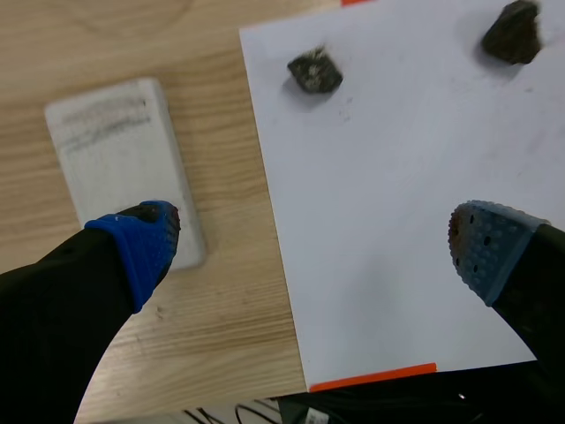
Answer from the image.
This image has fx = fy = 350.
The camera depth at the spot at 115,151 is 17.9 cm.
Out of the spot at 367,316 and the spot at 523,46, closest to the camera is the spot at 523,46.
Taking depth into account, the spot at 115,151 and the spot at 264,189 are 8.0 cm apart.
Looking through the camera, the spot at 323,128 is about 18.4 cm away.
